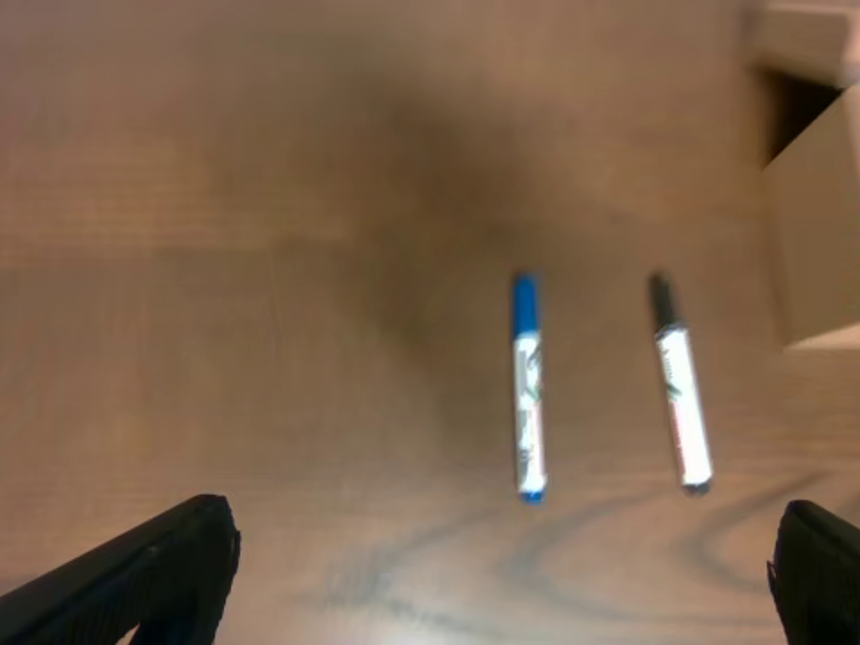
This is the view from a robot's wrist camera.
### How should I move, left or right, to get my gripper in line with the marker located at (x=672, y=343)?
right

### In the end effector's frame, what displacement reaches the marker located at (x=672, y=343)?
right 112 mm; down 105 mm; forward 263 mm

